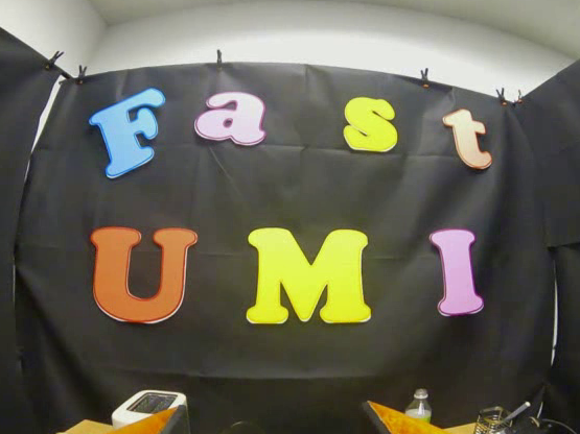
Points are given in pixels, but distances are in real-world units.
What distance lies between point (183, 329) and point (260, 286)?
0.26 meters

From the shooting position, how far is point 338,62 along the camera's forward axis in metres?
1.33

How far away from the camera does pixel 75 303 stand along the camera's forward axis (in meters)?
0.80

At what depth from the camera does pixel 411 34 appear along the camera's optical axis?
1481mm

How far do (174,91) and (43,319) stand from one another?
98.2cm

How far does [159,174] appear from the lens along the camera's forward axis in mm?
982

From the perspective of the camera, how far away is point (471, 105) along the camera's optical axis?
1124mm

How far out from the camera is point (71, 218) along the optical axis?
2.886 feet

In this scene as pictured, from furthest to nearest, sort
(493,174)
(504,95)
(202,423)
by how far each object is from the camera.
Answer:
(504,95), (493,174), (202,423)

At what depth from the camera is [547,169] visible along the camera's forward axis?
96.3 centimetres

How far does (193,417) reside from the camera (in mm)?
737

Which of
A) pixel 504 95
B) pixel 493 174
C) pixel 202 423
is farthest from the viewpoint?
pixel 504 95

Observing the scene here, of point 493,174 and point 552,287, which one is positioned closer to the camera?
point 552,287

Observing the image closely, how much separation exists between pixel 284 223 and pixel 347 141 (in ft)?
1.24

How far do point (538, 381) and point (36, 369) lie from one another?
1554mm

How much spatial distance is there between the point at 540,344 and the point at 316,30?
1.82 metres

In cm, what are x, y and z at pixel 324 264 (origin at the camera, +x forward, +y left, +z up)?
(91.6, -9.7, -14.9)

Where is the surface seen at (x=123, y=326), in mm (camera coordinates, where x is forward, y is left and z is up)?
(812, 473, -336)

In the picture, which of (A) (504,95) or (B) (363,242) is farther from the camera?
(A) (504,95)

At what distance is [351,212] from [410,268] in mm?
254

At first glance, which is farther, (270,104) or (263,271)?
(270,104)

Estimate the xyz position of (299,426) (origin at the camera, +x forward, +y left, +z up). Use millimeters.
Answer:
(741, -31, -642)

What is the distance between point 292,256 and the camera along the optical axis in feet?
3.03
